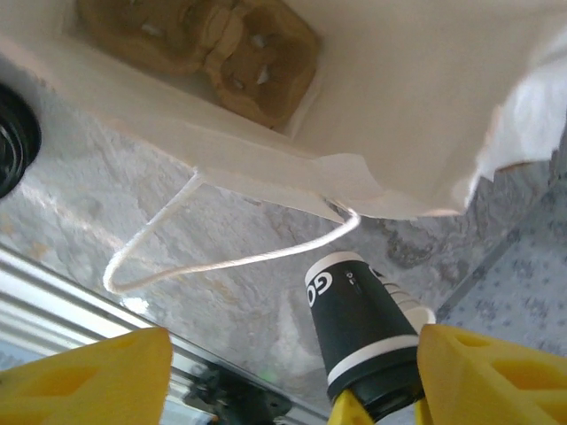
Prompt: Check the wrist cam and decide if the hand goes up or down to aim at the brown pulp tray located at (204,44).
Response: Up.

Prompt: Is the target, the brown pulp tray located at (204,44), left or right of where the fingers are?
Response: Left.

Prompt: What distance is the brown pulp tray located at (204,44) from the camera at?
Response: Approx. 30.0 centimetres.

